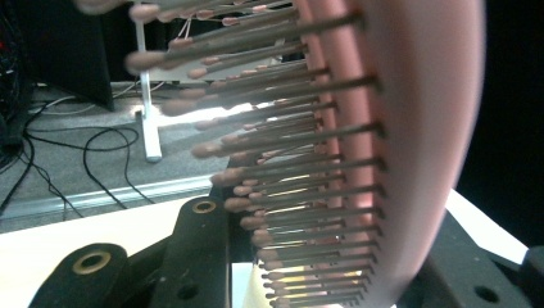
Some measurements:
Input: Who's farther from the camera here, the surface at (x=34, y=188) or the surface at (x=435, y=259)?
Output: Farther: the surface at (x=34, y=188)
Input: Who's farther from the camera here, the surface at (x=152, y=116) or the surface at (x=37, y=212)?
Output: Farther: the surface at (x=152, y=116)
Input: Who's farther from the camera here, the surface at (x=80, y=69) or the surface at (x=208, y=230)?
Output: Farther: the surface at (x=80, y=69)
